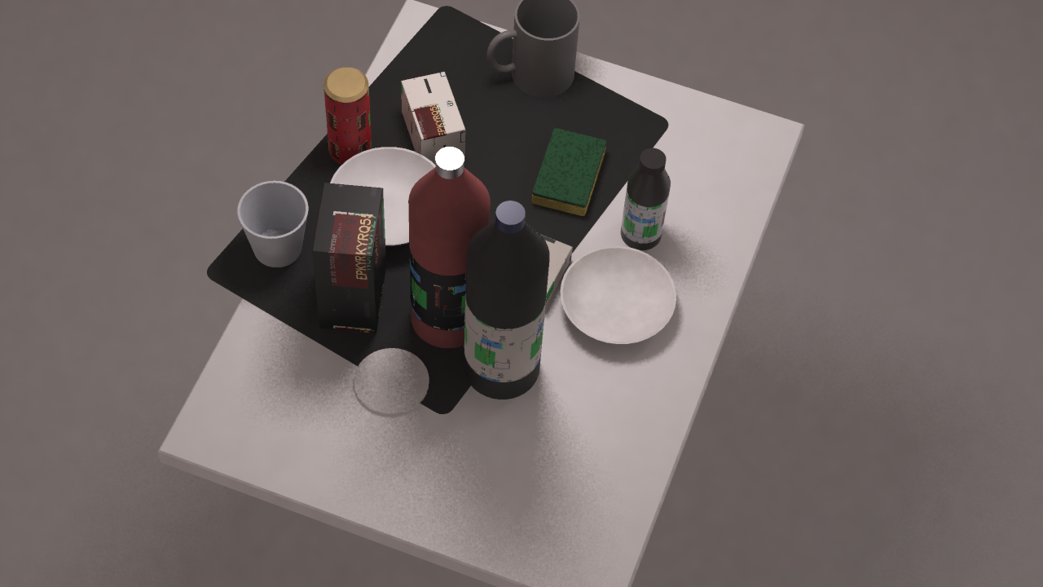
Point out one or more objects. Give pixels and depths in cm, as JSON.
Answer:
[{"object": "mug", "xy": [541, 46], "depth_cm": 233.3}, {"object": "sponge", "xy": [569, 172], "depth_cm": 232.5}]

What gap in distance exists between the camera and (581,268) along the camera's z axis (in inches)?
89.03

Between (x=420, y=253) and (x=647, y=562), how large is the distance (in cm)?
95.6

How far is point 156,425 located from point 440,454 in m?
0.941

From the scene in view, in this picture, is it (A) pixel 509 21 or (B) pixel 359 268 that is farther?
(A) pixel 509 21

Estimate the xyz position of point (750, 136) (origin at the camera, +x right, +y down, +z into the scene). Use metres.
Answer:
(0.288, -0.198, 2.397)

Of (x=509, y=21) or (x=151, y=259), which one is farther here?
(x=509, y=21)

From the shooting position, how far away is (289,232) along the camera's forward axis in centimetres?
219.6

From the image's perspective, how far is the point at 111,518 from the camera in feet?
9.399

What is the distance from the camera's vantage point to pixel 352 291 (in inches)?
84.56

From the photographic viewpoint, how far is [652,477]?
84.03 inches

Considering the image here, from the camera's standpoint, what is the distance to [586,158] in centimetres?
233.8

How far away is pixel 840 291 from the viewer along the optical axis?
10.278 ft

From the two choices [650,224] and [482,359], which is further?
[650,224]

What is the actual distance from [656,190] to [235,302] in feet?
3.542

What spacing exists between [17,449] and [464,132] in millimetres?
1028

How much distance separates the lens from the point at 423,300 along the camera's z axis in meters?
2.144

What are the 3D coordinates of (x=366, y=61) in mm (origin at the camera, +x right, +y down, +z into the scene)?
(-274, -409, 3355)
